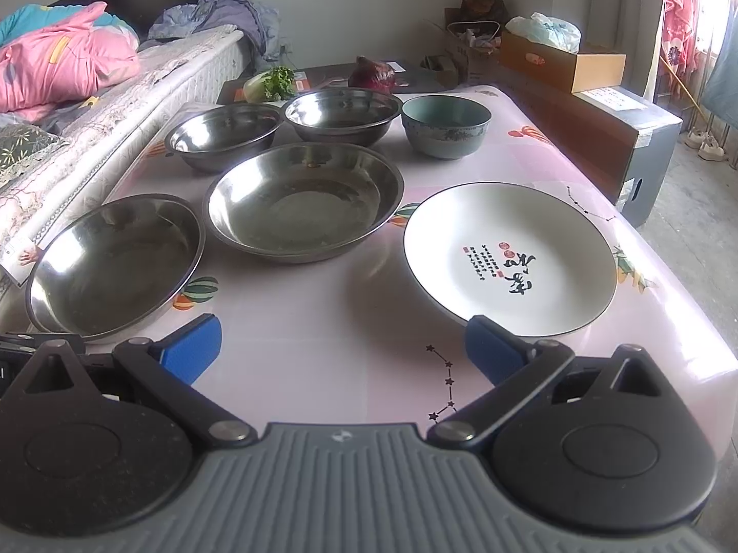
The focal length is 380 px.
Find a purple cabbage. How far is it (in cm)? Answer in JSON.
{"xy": [372, 73], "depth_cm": 73.7}
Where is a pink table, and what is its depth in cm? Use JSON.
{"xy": [336, 316], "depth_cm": 29.3}
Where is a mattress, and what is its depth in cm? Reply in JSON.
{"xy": [80, 142], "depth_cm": 52.4}
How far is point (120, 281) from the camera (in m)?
0.323
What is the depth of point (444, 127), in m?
0.415
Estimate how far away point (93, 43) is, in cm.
81.6
